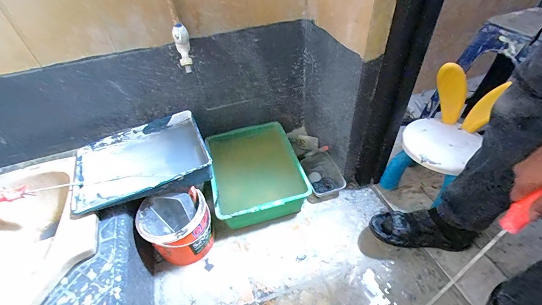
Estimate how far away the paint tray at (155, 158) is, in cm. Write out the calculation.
Edge pixels: (71, 191), (209, 154)
Physical span ≈ 43.0 cm
Apparent span = √((209 − 71)² + (191 − 154)²) = 143 px
Focal length ≈ 260 px
Distance from the camera = focal length × physical span / apparent span = 260 × 43.0 / 143 = 78.2 cm
